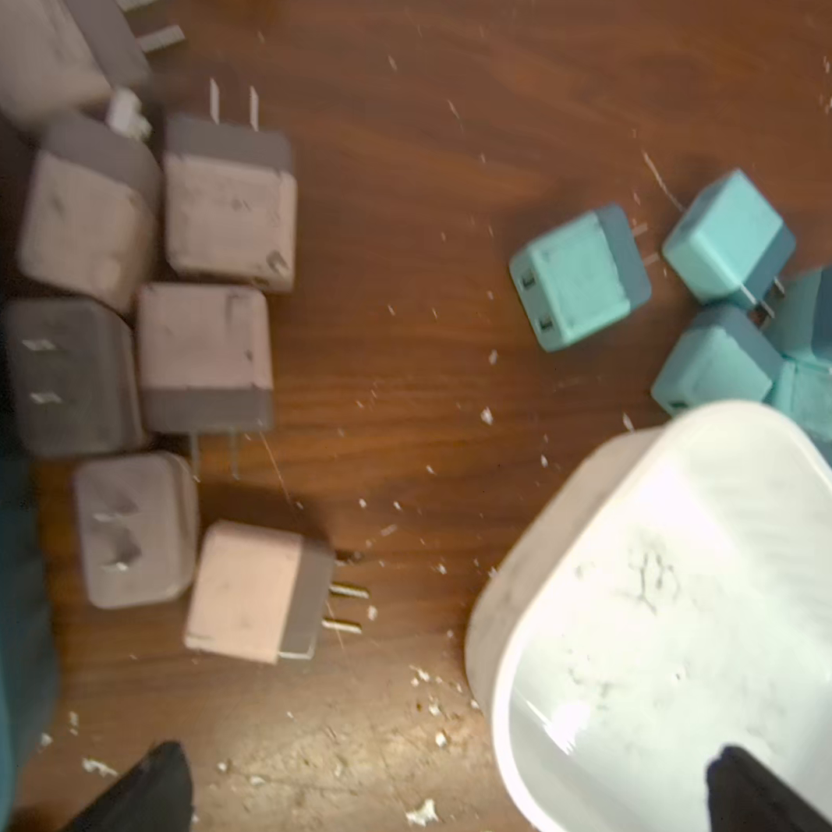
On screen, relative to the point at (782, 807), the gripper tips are higher.
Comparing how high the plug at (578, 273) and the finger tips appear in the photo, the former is higher.
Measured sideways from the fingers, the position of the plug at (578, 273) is 0.055 meters to the right.
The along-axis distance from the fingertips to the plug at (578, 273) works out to 0.151 meters.
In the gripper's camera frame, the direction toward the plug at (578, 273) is up.
